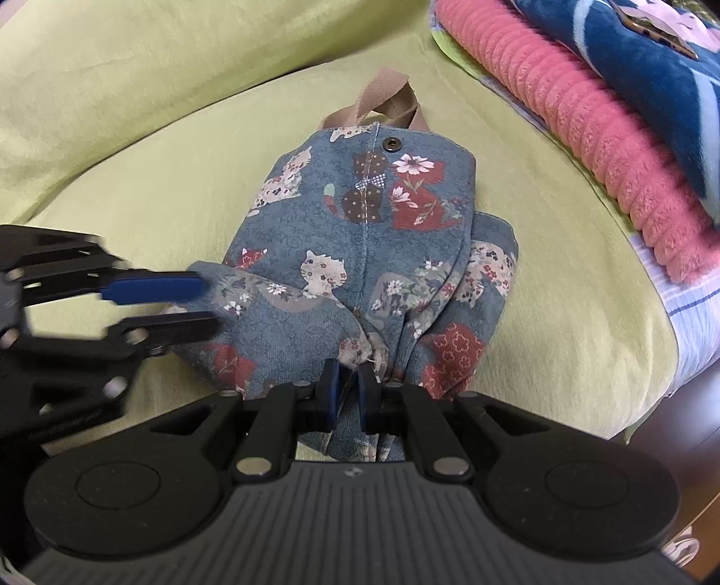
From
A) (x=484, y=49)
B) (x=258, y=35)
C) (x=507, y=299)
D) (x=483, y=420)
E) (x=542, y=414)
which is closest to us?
(x=483, y=420)

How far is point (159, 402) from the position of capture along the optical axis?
0.639ft

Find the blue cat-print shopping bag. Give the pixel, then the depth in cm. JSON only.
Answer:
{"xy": [369, 252], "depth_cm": 18.8}

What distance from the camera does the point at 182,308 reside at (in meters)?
0.170

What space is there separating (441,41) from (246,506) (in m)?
0.564

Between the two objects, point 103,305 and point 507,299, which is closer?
point 507,299

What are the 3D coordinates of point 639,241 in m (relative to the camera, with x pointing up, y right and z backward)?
(0.036, 0.222, -0.186)

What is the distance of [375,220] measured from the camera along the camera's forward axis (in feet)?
0.621

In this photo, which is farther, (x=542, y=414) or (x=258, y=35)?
(x=258, y=35)

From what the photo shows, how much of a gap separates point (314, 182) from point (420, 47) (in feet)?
1.396

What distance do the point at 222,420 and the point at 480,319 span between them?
0.440 ft

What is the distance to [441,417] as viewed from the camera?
0.258ft

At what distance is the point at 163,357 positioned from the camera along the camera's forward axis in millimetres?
211

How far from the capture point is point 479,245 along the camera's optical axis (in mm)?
177

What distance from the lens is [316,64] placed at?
475 millimetres

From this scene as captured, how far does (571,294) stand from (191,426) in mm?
223

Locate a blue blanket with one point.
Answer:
(652, 59)

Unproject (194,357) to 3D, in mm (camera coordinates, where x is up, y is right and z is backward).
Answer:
(-40, -90, -172)

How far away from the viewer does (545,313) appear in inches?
7.28

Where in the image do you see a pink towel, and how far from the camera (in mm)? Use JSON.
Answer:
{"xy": [585, 117], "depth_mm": 192}
